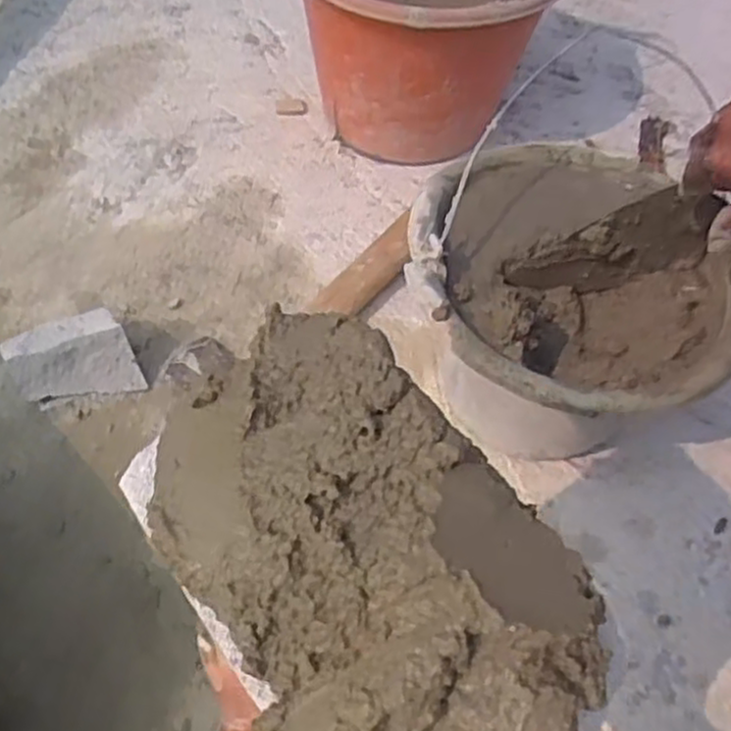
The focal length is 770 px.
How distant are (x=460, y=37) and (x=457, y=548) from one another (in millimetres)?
600

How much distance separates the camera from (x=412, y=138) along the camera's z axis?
832 mm

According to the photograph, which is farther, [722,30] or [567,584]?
[722,30]

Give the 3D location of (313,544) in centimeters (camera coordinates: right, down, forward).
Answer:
(-1.5, 5.0, 21.5)

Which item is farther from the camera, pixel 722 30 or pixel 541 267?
pixel 722 30

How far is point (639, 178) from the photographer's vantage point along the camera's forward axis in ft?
2.073

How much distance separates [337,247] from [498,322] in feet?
1.020

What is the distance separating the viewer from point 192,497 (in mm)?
234

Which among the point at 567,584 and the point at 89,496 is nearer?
the point at 567,584

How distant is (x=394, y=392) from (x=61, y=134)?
798mm

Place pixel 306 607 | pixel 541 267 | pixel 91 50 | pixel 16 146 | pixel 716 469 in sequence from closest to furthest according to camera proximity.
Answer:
1. pixel 306 607
2. pixel 541 267
3. pixel 716 469
4. pixel 16 146
5. pixel 91 50

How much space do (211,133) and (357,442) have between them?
747mm

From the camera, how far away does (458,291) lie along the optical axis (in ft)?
1.822

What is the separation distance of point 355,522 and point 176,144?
75.8cm

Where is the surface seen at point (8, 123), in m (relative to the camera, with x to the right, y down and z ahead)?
(-0.430, -0.292, 0.894)

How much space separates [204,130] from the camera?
896 mm

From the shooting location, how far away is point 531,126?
905 mm

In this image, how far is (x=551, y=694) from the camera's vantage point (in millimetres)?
201

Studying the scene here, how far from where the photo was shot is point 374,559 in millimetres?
215

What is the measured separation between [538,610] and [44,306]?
650mm

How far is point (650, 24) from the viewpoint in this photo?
1.048 metres

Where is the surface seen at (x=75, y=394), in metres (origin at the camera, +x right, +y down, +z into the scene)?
(-0.260, 0.026, 0.672)

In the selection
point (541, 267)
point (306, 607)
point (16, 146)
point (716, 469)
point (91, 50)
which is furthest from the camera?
point (91, 50)
